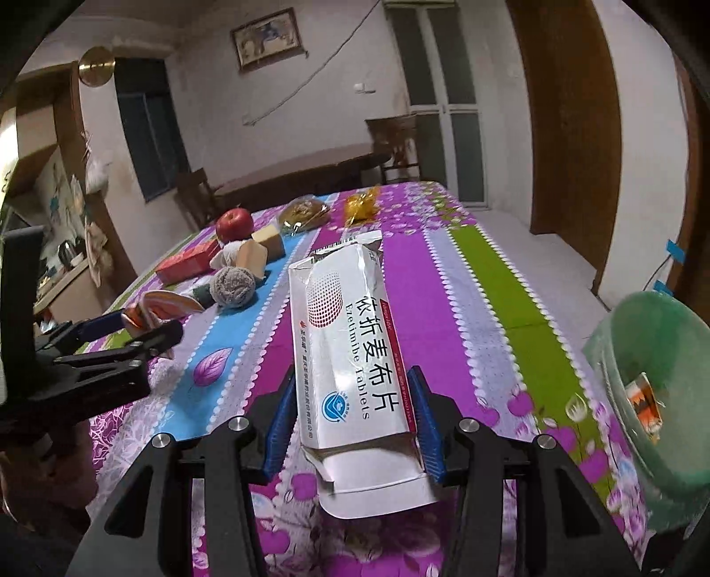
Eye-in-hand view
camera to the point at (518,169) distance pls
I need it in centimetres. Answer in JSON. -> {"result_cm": 182.0}
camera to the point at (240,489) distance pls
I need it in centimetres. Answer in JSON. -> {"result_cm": 4.9}
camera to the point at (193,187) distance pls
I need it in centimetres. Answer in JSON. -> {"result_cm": 179.1}
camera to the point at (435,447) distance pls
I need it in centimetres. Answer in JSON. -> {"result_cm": 7.1}
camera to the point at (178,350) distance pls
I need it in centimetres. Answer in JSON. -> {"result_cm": 26.1}
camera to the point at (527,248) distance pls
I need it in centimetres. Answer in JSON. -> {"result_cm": 170.4}
